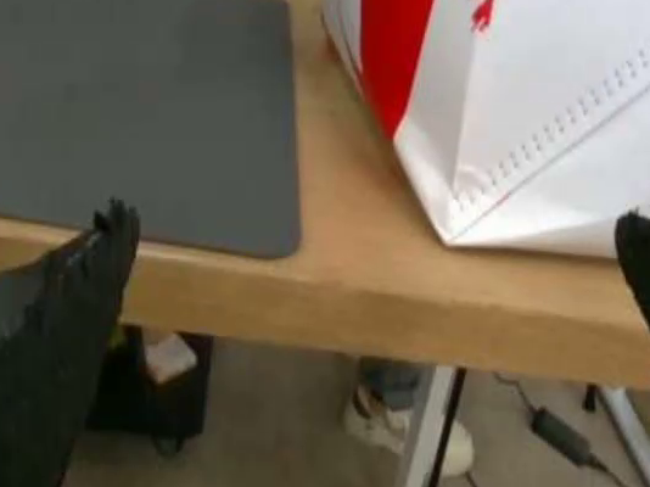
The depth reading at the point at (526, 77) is 0.22 metres.
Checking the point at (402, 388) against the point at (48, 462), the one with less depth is the point at (48, 462).
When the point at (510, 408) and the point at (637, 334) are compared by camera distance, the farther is the point at (510, 408).
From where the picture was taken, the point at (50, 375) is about 0.09 metres away.
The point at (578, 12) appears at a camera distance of 0.22 metres.
